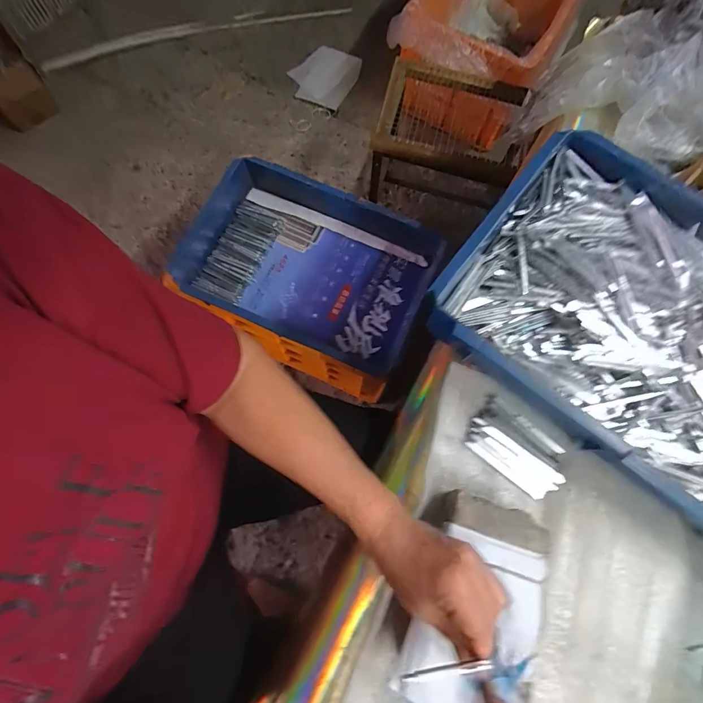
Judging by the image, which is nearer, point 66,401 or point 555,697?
point 66,401

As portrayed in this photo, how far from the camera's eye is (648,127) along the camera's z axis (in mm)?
490

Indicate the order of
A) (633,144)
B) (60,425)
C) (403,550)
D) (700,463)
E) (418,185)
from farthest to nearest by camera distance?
(418,185) > (633,144) > (700,463) > (403,550) > (60,425)

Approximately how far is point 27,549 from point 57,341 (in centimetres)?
10.6

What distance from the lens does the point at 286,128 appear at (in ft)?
3.531

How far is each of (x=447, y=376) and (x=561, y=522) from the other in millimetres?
175

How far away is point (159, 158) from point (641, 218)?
1.037 meters

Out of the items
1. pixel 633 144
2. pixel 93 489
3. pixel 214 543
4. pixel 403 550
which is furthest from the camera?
pixel 633 144

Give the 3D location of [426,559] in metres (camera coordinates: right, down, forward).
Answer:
(0.056, 0.153, 0.285)

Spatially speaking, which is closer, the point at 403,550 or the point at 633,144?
the point at 403,550

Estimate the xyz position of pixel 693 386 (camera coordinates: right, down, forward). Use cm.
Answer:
(32.7, 3.3, 36.9)

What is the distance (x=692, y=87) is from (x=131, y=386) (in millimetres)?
664

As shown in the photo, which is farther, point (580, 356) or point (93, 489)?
point (580, 356)

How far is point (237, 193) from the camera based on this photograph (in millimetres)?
710

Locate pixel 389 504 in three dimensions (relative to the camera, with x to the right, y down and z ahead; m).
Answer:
(0.031, 0.126, 0.316)

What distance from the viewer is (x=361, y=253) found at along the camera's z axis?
735mm

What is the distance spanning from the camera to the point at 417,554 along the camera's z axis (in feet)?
0.948

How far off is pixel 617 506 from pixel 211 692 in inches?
16.66

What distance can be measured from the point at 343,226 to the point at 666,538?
644 mm

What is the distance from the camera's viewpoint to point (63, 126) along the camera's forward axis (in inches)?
39.12

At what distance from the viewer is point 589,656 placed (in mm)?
345

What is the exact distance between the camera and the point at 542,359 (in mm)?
400

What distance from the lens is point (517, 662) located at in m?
0.313
